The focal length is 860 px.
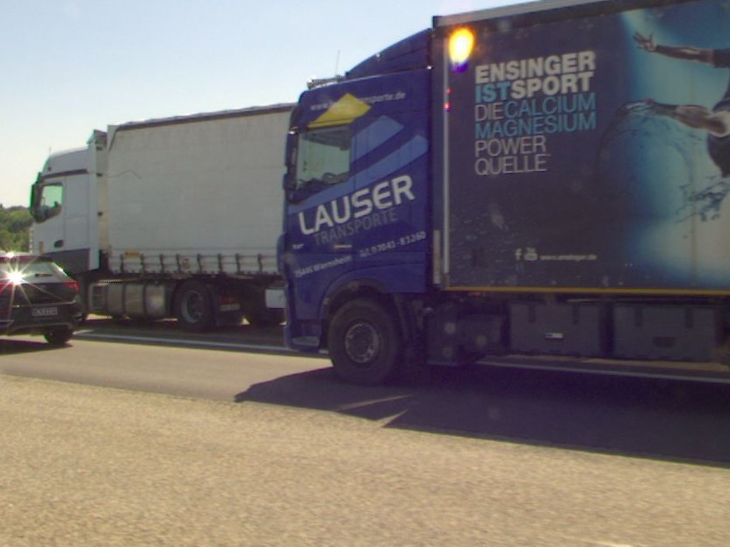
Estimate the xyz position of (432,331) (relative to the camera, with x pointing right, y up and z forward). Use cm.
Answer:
(76, -61, 943)

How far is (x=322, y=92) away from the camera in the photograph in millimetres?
10302

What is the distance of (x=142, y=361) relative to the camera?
12319 millimetres

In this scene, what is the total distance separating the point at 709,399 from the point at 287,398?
14.5ft

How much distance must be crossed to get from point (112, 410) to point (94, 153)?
10877 mm

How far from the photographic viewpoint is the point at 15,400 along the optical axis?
30.3 feet

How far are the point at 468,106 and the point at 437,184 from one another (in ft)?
2.83

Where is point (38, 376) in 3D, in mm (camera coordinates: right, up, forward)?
(-4031, -1219, 11028)

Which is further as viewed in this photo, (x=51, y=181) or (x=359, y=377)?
(x=51, y=181)

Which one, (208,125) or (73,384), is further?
(208,125)

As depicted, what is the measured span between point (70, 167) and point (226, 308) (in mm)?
5314

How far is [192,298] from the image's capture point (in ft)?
55.5

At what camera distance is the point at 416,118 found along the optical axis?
9.47 meters

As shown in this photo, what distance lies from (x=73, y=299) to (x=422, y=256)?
746 cm

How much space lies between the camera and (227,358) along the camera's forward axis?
12537 mm

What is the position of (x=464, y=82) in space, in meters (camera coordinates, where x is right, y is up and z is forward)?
(1.06, 1.95, 9.05)

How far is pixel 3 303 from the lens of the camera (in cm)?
1362

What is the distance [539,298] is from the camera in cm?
902

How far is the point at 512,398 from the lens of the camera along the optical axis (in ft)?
29.7

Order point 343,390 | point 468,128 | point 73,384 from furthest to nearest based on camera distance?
point 73,384, point 343,390, point 468,128

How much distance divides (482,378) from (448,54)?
3.76 meters

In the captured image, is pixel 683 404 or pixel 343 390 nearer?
pixel 683 404

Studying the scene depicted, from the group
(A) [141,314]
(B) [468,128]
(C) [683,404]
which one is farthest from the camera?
(A) [141,314]
